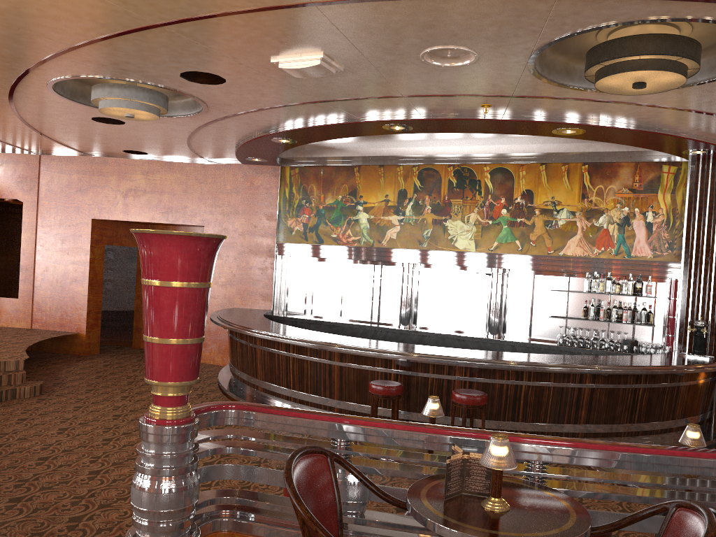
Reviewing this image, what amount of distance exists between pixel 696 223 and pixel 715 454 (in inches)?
250

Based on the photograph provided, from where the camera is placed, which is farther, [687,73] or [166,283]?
[687,73]

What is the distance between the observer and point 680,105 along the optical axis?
582 cm

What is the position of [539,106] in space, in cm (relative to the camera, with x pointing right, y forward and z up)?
(180, 614, 169)

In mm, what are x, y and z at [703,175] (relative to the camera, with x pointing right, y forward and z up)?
(4412, 7927, 1295)

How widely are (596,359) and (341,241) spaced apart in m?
4.74

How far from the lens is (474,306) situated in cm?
953

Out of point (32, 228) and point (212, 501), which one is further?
point (32, 228)

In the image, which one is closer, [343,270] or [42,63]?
[42,63]

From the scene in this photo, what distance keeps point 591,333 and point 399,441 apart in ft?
22.8

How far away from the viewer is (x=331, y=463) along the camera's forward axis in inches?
99.3

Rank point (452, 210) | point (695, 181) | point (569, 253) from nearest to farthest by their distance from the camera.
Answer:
1. point (695, 181)
2. point (569, 253)
3. point (452, 210)

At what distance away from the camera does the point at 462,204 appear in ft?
30.9

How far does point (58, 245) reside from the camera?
11173 mm

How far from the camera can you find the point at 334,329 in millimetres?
10051

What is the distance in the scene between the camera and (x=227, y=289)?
10.9m

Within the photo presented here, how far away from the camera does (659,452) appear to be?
2489mm

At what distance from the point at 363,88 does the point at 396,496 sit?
4.23 m

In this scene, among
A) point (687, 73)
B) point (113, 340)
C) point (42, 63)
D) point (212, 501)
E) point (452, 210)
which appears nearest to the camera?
point (212, 501)

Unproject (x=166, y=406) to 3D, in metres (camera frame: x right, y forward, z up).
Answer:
(-0.77, 2.50, -0.52)

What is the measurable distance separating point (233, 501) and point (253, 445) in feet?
0.85

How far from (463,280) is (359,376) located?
3332mm

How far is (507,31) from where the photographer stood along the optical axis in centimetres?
428
